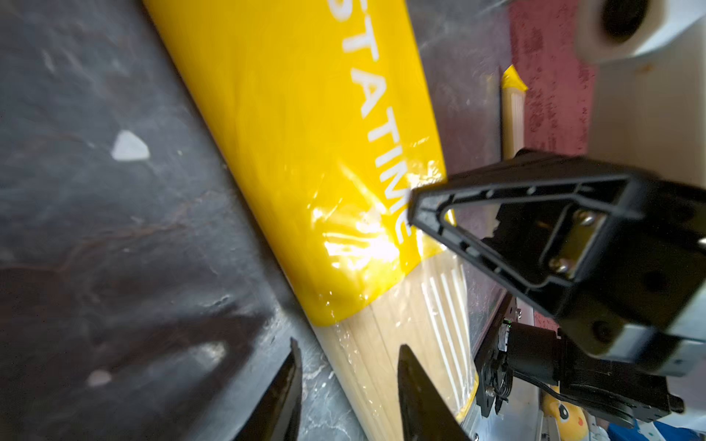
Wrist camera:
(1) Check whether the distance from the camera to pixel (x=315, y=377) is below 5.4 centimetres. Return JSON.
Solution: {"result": false}
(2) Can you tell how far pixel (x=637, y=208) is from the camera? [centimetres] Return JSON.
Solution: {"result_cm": 9.6}
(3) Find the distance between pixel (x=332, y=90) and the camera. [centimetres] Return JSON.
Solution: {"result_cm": 8.6}
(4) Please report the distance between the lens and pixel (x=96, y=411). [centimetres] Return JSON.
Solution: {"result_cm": 7.0}
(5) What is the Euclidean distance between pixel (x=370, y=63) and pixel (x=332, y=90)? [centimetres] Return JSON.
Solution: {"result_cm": 1.9}
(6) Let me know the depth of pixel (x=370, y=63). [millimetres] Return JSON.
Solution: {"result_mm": 91}
